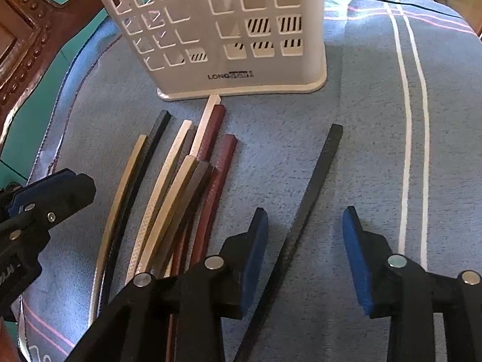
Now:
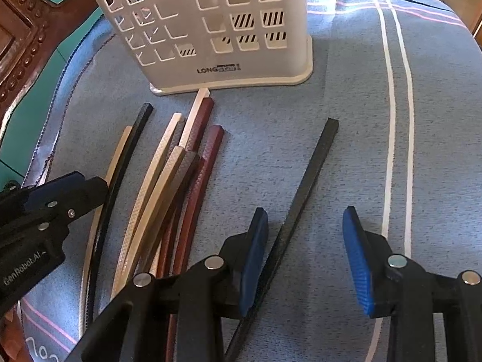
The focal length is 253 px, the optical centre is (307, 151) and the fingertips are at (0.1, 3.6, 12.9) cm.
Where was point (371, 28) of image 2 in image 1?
[384, 34]
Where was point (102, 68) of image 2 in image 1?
[107, 71]
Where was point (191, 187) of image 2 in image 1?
[204, 198]
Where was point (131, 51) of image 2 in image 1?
[138, 55]
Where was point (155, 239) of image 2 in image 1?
[169, 247]
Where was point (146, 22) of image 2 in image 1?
[155, 26]
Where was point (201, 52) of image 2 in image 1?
[213, 58]
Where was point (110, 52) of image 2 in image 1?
[115, 55]
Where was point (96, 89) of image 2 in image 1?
[101, 93]
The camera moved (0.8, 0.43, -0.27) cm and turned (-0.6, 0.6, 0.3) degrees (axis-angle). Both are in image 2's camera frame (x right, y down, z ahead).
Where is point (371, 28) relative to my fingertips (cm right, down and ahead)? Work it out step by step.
Same point in image 1: (384, 34)
Lens distortion: too large to triangulate
Depth by eye ≈ 18.7 cm
Right of the camera ≈ 5.3 cm
Down from the camera ≈ -10.2 cm
From the fingertips = (right, down, depth) − fingertips = (5.3, -10.2, 18.7) − (0.1, 3.6, 12.9) = (5.2, -13.8, 5.8) cm
Would the fingertips close on that exact spot? no
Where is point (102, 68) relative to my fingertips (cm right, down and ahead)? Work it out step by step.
Same point in image 1: (107, 71)
Lens distortion: too large to triangulate
Depth by eye ≈ 17.6 cm
Right of the camera ≈ -20.1 cm
Down from the camera ≈ -8.1 cm
From the fingertips = (right, down, depth) − fingertips = (-20.1, -8.1, 17.6) − (0.1, 3.6, 12.9) = (-20.2, -11.7, 4.7) cm
Would the fingertips close on that exact spot? no
